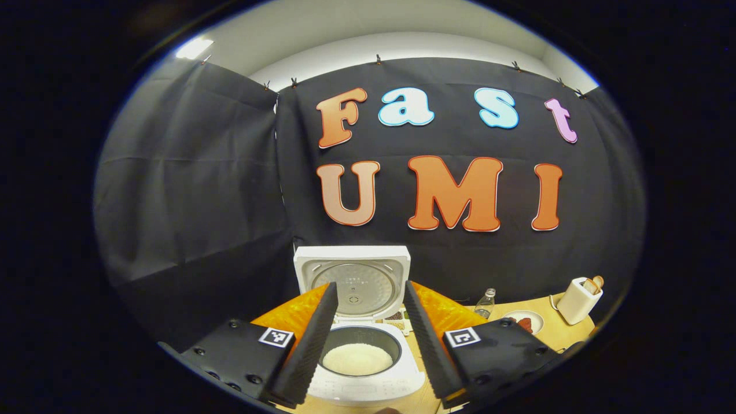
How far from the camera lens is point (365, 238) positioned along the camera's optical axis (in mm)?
848

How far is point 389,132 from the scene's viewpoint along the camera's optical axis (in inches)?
28.74

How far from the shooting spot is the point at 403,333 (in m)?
0.50

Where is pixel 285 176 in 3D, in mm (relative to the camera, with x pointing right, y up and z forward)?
(-490, 207, 1012)

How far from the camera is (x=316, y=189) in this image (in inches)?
38.95

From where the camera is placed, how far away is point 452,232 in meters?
0.66

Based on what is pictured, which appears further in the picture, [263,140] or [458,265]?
[263,140]

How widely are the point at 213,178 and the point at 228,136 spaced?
27.0 cm

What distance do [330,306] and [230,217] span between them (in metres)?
0.74

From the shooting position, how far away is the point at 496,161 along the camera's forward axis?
0.54 m

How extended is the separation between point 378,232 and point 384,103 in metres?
0.67

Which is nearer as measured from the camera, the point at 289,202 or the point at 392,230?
the point at 392,230

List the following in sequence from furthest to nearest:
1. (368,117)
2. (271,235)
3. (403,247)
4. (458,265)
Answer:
1. (271,235)
2. (368,117)
3. (458,265)
4. (403,247)

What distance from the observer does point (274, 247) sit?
871 mm

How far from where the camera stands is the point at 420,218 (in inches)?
27.68

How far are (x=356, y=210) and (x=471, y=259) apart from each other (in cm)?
55.9

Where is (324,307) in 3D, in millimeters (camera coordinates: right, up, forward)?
(-29, -75, 103)

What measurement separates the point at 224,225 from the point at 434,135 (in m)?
0.93

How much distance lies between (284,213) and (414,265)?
0.77 m

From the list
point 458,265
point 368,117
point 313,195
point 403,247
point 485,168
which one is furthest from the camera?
point 313,195

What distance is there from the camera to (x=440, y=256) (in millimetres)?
689

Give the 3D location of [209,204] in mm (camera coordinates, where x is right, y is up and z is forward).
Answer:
(-607, 14, 520)

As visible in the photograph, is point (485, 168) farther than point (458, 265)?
No
